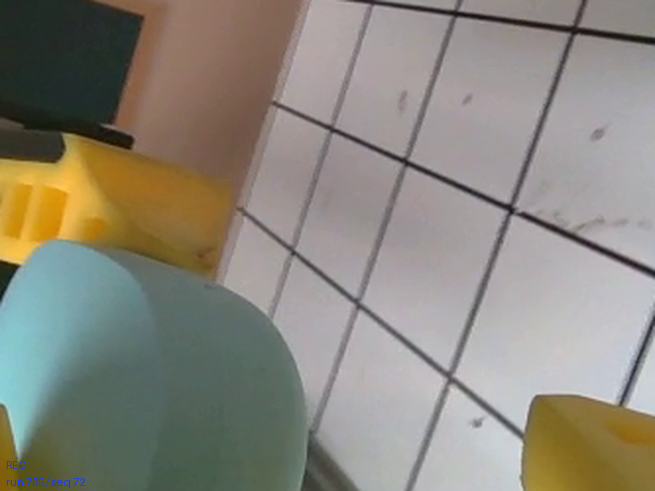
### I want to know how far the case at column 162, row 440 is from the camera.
about 8.2 cm

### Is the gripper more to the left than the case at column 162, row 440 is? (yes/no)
no

